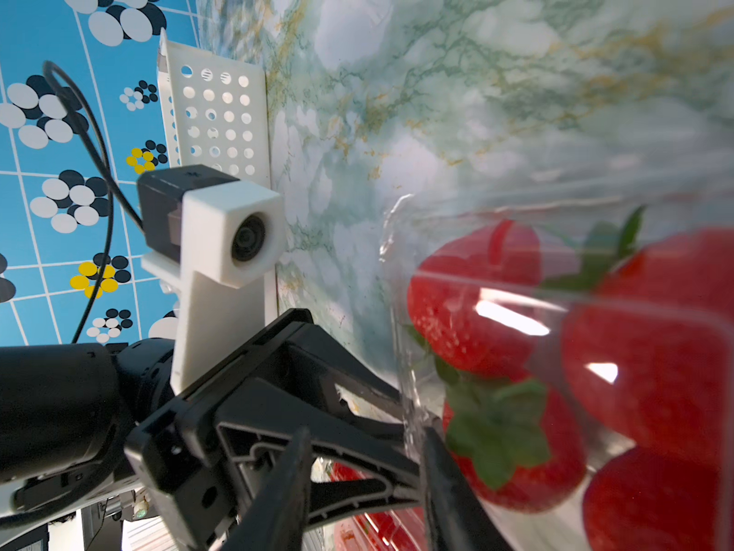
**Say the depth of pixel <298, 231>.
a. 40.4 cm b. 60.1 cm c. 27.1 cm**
c

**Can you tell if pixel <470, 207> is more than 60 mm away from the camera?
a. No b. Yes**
b

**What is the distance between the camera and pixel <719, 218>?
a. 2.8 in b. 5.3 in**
a

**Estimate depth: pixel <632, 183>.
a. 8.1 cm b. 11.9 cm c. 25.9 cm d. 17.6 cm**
a

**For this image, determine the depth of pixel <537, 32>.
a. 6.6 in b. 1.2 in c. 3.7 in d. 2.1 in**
c

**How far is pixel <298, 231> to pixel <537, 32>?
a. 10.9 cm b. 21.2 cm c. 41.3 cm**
b

